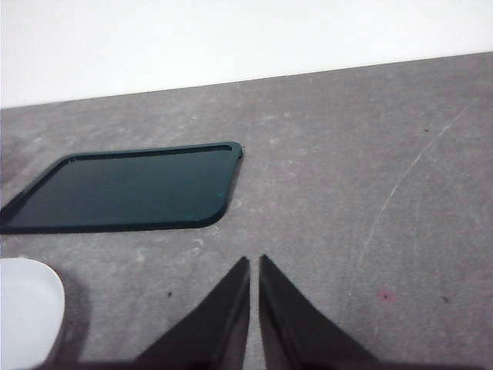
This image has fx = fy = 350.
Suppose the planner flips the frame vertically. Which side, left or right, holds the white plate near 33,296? Left.
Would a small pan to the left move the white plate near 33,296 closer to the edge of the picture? No.
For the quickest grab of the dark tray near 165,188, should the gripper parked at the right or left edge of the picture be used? Left.
